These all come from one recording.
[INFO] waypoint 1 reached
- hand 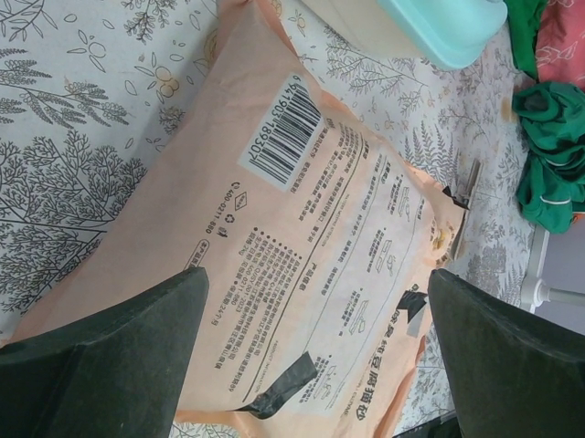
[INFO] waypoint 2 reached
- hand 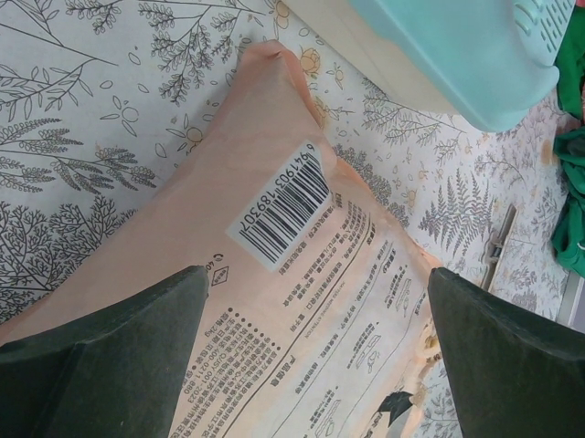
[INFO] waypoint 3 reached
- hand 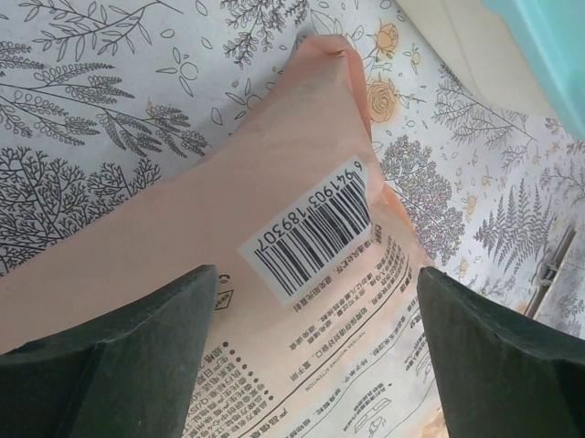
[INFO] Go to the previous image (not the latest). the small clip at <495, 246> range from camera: 49.0 centimeters
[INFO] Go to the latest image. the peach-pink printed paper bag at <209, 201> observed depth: 16.6 centimeters
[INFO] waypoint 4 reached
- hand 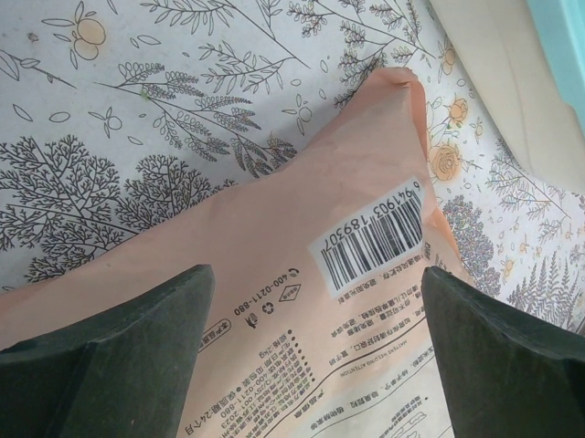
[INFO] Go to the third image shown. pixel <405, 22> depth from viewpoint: 25.2 centimeters
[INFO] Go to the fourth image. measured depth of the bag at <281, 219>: 17.5 centimeters
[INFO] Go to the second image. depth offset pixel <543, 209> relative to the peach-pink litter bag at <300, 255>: 37.6 centimeters
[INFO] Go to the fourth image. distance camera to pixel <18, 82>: 15.9 centimeters
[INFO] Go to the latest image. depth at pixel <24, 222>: 16.8 centimeters
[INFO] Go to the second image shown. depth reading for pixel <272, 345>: 19.7 centimeters
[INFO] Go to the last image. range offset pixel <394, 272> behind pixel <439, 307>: 6.0 centimeters
